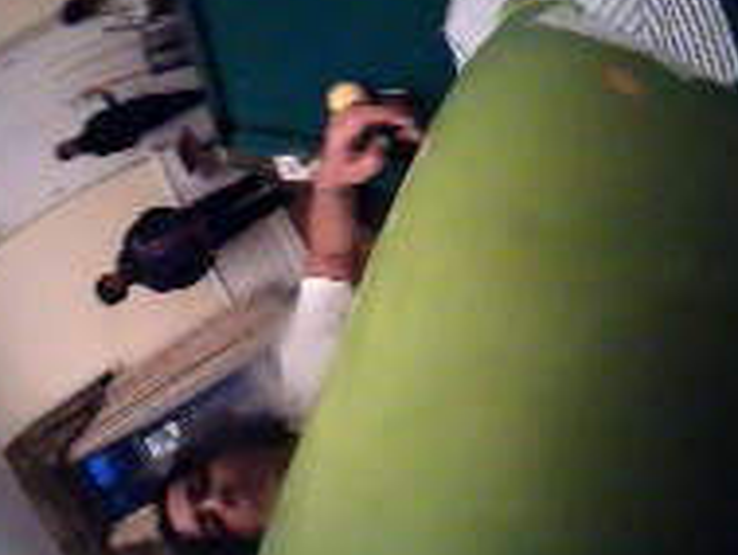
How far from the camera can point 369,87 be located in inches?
14.22

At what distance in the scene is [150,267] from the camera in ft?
5.467

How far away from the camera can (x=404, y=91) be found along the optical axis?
341 mm

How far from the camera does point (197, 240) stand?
1.833 meters

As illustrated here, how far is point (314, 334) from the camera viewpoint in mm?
484
